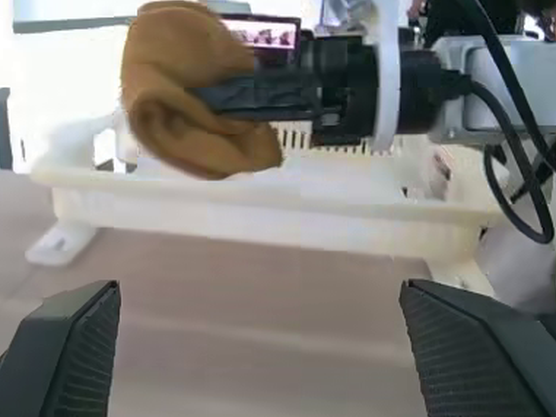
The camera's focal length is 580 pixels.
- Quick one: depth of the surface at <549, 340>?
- The surface at <549, 340> is at a depth of 7.5 cm.
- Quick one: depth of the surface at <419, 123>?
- The surface at <419, 123> is at a depth of 30.4 cm.
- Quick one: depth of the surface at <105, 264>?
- The surface at <105, 264> is at a depth of 46.8 cm.
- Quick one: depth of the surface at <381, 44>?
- The surface at <381, 44> is at a depth of 28.8 cm.
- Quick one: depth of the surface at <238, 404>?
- The surface at <238, 404> is at a depth of 32.3 cm.
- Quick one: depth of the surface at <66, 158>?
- The surface at <66, 158> is at a depth of 49.5 cm.
